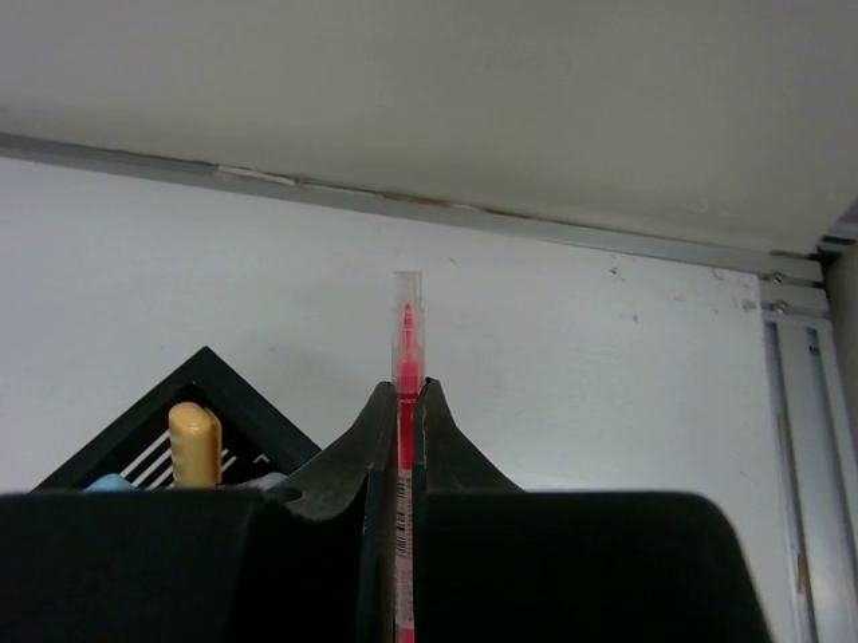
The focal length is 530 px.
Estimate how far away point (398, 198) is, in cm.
47.9
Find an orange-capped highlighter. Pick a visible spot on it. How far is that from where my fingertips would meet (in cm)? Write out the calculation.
Where the fingertips would meet: pixel (413, 393), depth ≈ 14.9 cm
Orange-capped highlighter: pixel (195, 427), depth ≈ 22.7 cm
Ahead = object depth - fingertip depth = 22.7 - 14.9 = 7.8 cm
Right of the fingertips ≈ -9.7 cm
Down from the fingertips ≈ 2.5 cm
Straight-line distance = √(ahead² + right² + down²) = √(7.8² + (-9.7)² + 2.5²) = 12.7 cm
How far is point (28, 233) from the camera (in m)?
0.465
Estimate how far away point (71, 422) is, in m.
0.367
